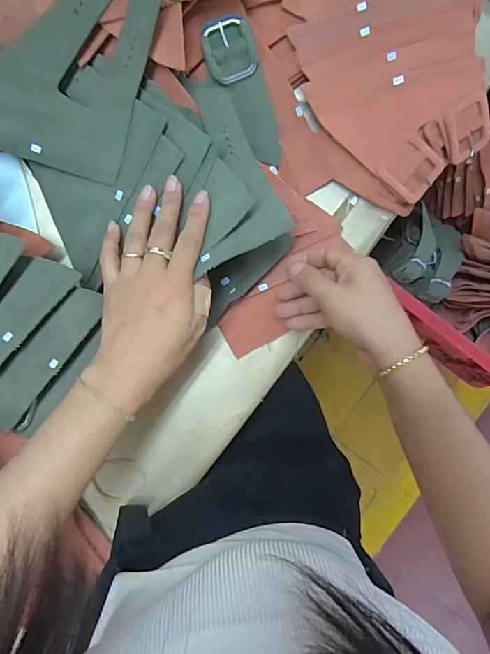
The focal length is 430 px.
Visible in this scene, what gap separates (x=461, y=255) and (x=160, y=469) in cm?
55.6

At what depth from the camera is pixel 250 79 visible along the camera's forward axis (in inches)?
14.93

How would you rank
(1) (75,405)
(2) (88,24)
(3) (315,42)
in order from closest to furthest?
(1) (75,405), (2) (88,24), (3) (315,42)

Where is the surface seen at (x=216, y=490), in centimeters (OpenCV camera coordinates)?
(-2.7, 15.5, 40.6)

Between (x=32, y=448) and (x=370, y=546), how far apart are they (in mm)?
1173

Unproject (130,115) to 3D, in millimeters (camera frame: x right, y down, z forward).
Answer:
(-94, -174, 352)

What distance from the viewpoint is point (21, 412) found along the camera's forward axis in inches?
14.87

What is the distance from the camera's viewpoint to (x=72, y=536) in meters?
0.40

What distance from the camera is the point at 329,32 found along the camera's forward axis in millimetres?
376

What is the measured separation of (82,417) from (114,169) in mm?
208

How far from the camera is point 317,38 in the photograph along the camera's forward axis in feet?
1.24

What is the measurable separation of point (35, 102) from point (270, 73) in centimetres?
20.5

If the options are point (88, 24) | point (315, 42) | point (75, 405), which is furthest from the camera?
point (315, 42)

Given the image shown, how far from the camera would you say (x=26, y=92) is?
1.179 feet

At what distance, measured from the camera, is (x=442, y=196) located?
0.71 metres

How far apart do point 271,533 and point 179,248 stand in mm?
245

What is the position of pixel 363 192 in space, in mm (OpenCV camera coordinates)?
(111, -127, 403)

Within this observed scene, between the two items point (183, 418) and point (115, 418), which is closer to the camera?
point (115, 418)

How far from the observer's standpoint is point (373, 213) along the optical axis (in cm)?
41.7

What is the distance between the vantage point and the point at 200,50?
0.37m

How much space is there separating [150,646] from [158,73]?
396 millimetres

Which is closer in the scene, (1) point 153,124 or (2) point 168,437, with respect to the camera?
(1) point 153,124

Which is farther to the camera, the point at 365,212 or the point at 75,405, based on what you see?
the point at 365,212
